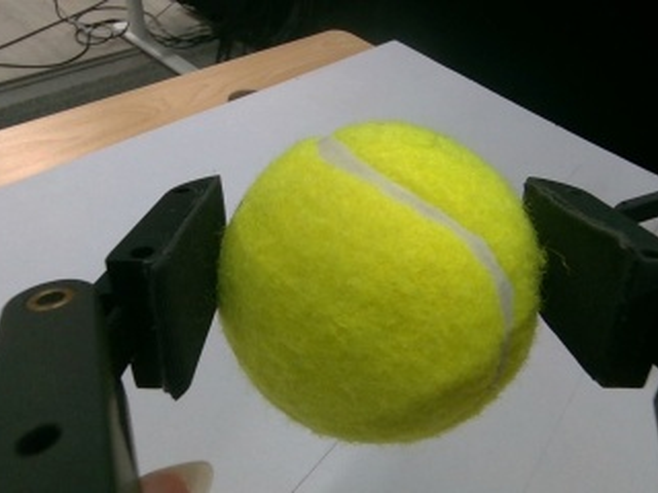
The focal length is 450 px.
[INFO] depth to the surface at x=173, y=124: 427 millimeters
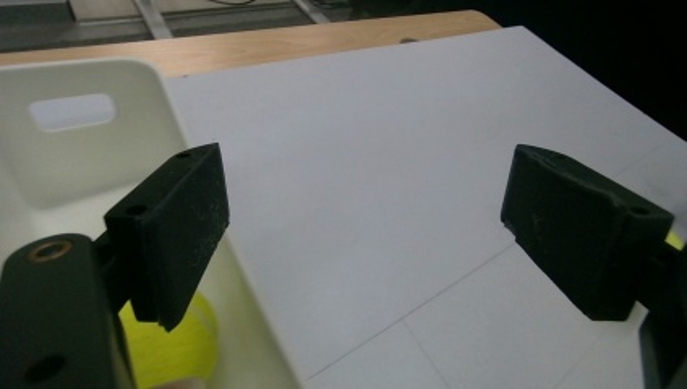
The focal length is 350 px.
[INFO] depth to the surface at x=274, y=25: 1868 millimeters
